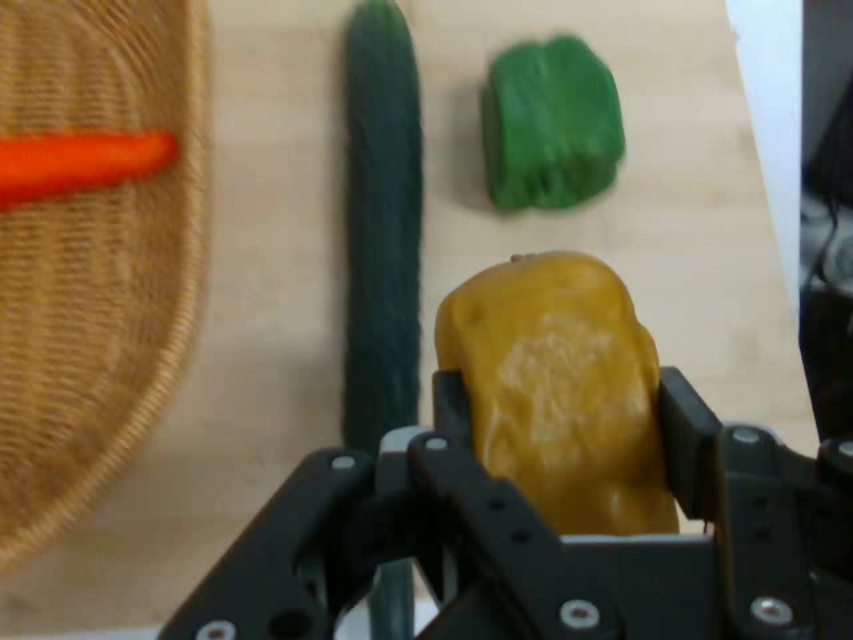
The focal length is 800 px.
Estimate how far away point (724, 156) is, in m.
0.46
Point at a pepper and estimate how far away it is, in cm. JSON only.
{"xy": [552, 123], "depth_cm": 38.2}
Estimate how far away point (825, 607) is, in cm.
9.9
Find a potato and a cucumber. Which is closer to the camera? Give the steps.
Potato: at (560, 387), depth ≈ 17.7 cm
Cucumber: at (381, 227), depth ≈ 38.1 cm
Comparison: 17.7 < 38.1
Closer: potato
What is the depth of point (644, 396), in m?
0.18
